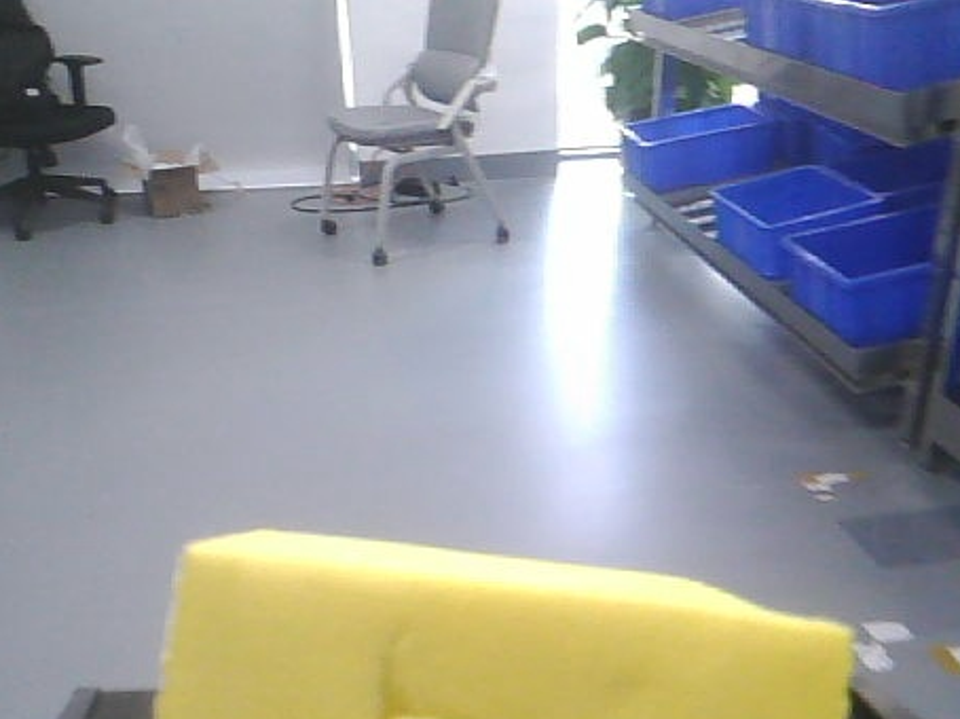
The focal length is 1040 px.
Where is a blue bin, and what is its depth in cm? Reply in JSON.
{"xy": [781, 197], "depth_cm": 293.6}
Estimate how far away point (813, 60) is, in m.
2.378
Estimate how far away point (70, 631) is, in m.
1.840
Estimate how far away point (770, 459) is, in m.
2.300
